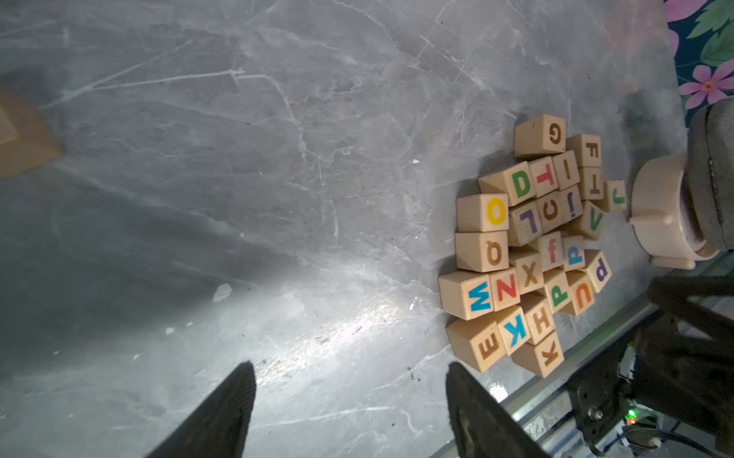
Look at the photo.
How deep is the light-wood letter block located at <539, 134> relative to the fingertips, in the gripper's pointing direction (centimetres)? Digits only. 18.4
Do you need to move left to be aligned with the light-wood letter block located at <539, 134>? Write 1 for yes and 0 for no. 0
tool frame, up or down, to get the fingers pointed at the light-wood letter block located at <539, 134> up
